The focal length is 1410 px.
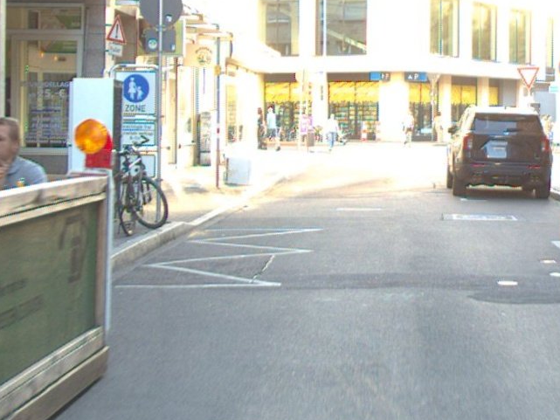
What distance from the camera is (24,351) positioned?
278 inches

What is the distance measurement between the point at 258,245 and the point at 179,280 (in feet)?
11.9

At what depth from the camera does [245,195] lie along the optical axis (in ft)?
92.8

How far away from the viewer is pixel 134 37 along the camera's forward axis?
31307 mm

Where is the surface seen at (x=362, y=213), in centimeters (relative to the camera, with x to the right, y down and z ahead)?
(133, 5, 2288)

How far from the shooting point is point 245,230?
1955 centimetres

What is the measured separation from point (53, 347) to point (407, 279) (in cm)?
645

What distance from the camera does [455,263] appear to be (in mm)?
15023

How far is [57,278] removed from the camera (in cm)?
764

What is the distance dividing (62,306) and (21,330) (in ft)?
2.61

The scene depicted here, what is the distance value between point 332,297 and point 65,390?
501cm

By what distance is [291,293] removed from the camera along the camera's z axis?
1278 centimetres

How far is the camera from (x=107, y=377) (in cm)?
877

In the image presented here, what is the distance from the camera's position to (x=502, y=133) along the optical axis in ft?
89.1

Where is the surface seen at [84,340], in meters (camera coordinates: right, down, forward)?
(-1.09, 0.69, 8.16)

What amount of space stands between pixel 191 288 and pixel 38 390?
241 inches

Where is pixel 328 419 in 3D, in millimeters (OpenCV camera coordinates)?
(257, 1036, 7416)
